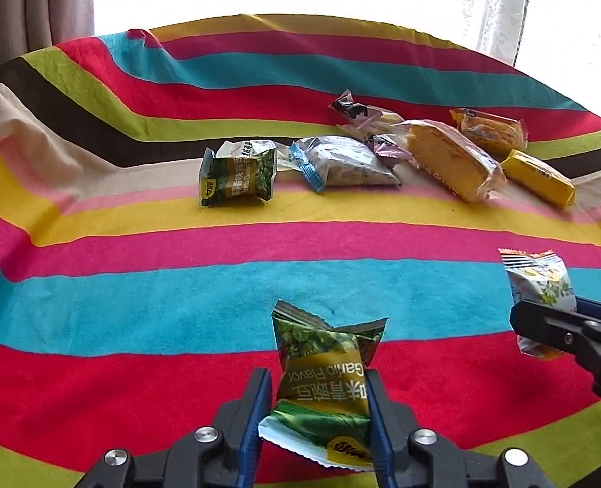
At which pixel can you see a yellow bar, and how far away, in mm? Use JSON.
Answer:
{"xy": [539, 182], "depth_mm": 310}

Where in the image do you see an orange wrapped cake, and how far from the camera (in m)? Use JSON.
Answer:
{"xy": [491, 131], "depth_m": 0.366}

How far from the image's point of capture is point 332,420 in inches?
3.39

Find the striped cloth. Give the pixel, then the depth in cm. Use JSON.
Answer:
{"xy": [67, 300], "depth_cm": 16.6}

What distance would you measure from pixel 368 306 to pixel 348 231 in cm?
7.0

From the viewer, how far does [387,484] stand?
0.191 feet

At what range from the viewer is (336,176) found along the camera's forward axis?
265 mm

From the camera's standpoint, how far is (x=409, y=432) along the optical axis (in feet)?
0.236

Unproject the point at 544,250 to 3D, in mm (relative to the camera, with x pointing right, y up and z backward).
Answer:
(233, 4, -233)

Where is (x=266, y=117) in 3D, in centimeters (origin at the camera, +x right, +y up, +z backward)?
(-4.5, 16.7, -38.2)

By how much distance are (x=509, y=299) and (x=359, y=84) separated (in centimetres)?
35.6

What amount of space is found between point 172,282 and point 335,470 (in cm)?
14.2

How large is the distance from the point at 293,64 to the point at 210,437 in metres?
0.452

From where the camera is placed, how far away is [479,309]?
0.574 feet

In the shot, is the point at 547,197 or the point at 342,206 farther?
the point at 547,197

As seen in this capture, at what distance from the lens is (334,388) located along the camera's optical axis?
0.316 feet

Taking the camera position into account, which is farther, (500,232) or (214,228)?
(500,232)

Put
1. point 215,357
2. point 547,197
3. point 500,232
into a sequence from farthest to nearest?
1. point 547,197
2. point 500,232
3. point 215,357

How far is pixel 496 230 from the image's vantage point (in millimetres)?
248

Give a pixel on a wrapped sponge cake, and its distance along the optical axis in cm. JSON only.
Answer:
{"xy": [453, 165], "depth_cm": 27.3}

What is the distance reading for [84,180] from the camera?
27.3cm
